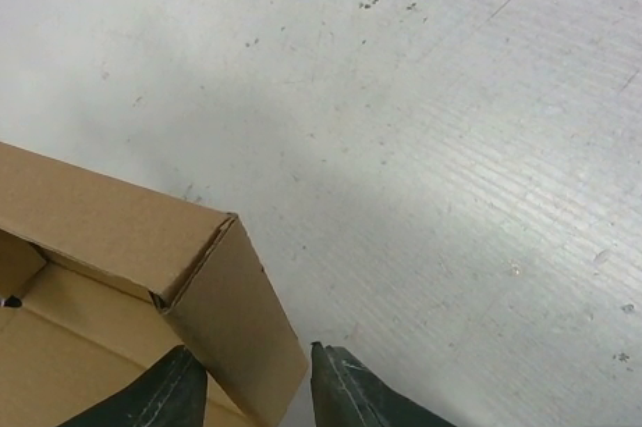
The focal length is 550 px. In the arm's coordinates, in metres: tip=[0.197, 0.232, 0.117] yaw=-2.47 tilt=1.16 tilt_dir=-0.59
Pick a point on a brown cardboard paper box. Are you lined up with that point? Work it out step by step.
Brown cardboard paper box: pixel (123, 270)
Where the gripper would land if lowered straight down: (277, 339)
Error right in the image: about 0.005 m (as if seen from straight overhead; perspective puts the point's pixel left of the landing spot)
Error up in the image: about 0.010 m
Image right, in the arm's axes = (cos(yaw), sin(yaw)) = (cos(-2.47), sin(-2.47)) = (-0.783, -0.622)
Image up, in the arm's axes = (-sin(yaw), cos(yaw)) = (0.622, -0.783)
Move = error right * image right + error up * image up = 0.005 * (-0.783, -0.622) + 0.010 * (0.622, -0.783) = (0.002, -0.011) m
Target = tip + move = (0.197, 0.232) + (0.002, -0.011) = (0.199, 0.221) m
Distance to move = sqrt(0.002^2 + (-0.011)^2) = 0.011 m
Lined up (within 0.02 m)? 0.011 < 0.02, so yes
